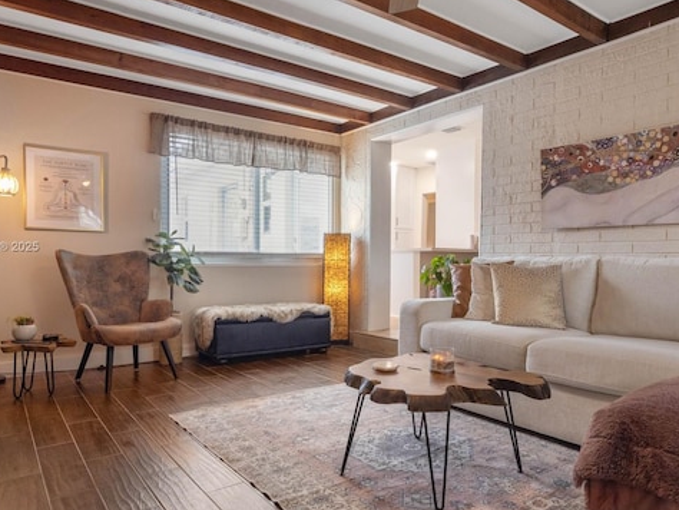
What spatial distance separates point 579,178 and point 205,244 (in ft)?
11.0

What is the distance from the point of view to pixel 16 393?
3227 mm

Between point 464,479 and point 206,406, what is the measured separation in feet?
5.66

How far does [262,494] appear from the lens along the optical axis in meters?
1.95

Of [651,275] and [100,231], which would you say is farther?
[100,231]

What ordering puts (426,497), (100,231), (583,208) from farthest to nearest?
(100,231)
(583,208)
(426,497)

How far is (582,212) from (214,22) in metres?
2.87

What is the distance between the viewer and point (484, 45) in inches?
138

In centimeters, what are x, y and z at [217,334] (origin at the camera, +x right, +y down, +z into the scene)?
(-111, 71, 425)

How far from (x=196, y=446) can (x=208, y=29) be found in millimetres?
2727

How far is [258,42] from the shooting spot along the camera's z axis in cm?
352

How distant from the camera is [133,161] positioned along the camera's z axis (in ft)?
14.1

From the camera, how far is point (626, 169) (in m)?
3.22

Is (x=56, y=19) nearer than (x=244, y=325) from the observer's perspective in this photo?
Yes

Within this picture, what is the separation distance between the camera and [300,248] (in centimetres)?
545

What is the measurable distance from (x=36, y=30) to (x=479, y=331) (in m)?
3.69

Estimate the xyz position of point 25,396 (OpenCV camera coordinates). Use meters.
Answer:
(-2.18, 0.98, 3.20)

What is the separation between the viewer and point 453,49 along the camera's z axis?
146 inches

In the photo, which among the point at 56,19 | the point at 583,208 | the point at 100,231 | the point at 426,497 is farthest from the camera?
the point at 100,231

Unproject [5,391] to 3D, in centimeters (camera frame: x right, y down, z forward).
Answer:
(-240, 98, 331)

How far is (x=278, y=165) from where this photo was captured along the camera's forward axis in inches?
202

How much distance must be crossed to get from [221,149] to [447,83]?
2245 mm

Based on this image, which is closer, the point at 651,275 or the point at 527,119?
the point at 651,275
